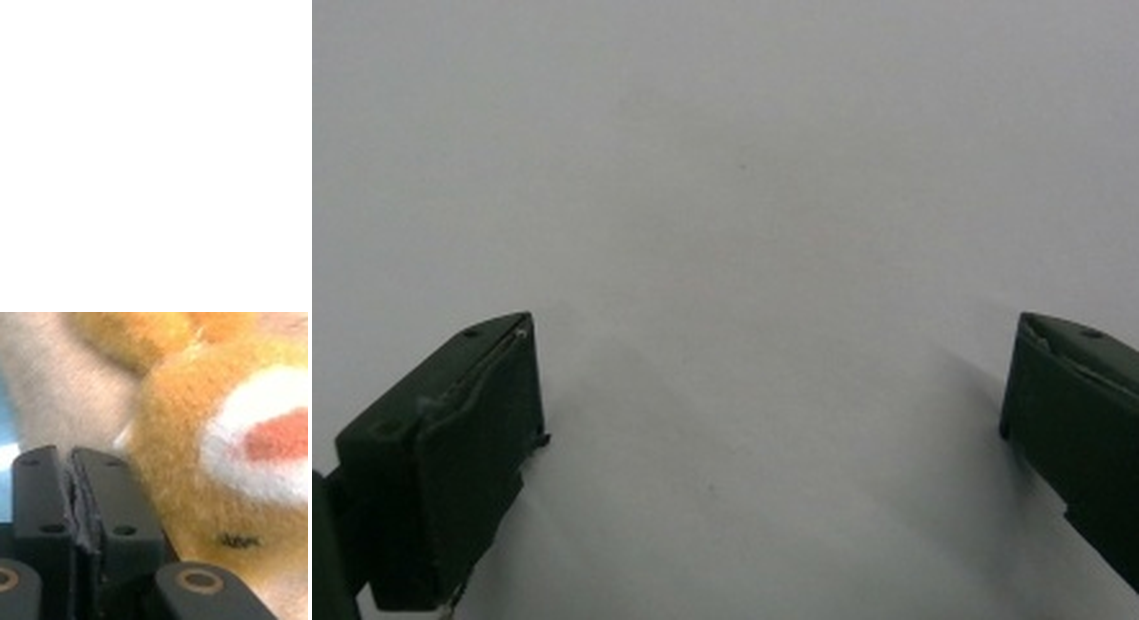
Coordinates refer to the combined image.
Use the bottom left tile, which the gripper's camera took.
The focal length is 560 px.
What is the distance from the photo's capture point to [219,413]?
0.083m

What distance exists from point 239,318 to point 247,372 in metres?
0.018

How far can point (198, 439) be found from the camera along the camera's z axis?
0.084m

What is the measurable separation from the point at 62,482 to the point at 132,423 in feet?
0.050

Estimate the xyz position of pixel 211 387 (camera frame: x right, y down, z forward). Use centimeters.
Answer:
(0.8, -1.1, 8.6)

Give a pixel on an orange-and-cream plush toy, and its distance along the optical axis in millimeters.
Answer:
[265, 446], 81 millimeters

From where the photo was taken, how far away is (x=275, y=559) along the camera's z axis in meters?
0.089

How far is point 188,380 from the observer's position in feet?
0.291

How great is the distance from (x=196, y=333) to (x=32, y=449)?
37 mm

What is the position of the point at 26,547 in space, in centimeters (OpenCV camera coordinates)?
(-1.8, 1.1, 7.6)

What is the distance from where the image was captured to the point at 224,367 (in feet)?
0.287

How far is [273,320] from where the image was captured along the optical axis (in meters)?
0.101

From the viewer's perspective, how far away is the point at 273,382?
8.3cm

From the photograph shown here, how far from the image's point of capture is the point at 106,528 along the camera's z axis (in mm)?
75

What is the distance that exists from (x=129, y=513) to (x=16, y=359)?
0.157 ft

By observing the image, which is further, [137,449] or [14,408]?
[14,408]
